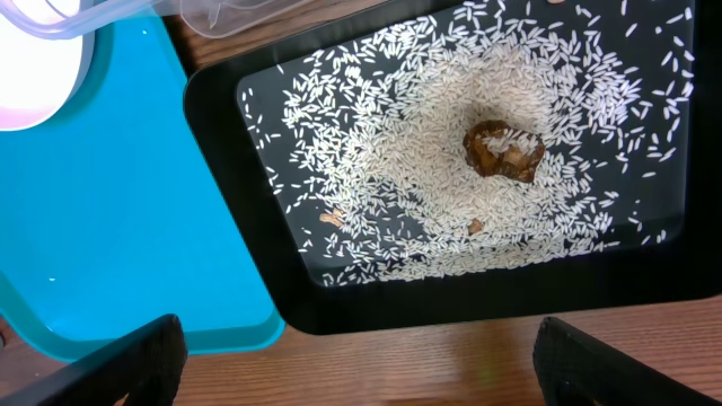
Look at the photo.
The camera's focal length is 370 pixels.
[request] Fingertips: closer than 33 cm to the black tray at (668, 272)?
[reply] yes
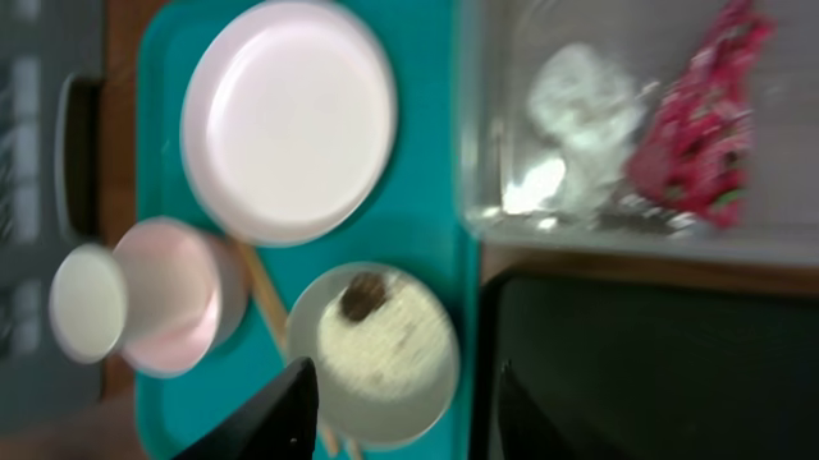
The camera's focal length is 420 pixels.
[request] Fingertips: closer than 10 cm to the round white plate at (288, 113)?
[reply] no
